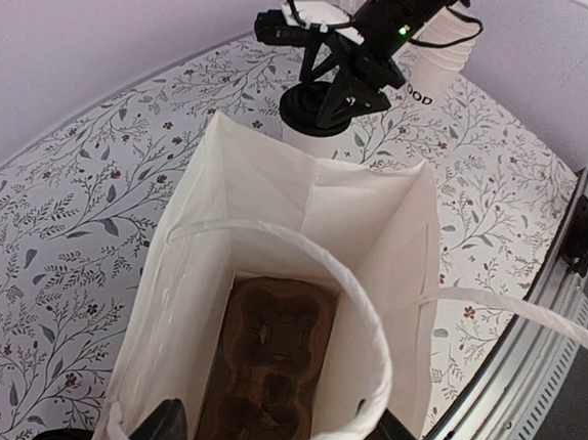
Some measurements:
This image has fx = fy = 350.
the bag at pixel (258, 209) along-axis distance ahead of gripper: 13 cm
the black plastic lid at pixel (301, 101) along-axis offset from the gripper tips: 36 cm
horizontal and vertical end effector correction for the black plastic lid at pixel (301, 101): 3 cm right, 7 cm up
